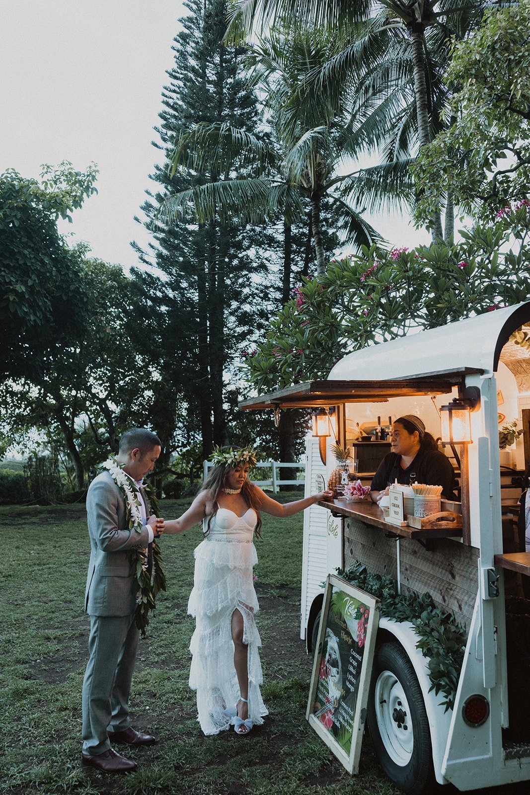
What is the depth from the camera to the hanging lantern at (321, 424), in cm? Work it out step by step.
Edges: (321, 407), (321, 437)
True size parallel to the image plane ≈ 26.6 cm
Size in pixels = 437 - 407 = 30 px
Focal length ≈ 610 px
Distance = focal length · true size / size in pixels = 610 · 26.6 / 30 = 540.9 cm
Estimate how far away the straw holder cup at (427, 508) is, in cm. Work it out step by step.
Edges: (414, 506), (440, 506)
True size parallel to the image plane ≈ 14.9 cm
Size in pixels = 440 - 414 = 26 px
Distance = focal length · true size / size in pixels = 610 · 14.9 / 26 = 349.6 cm
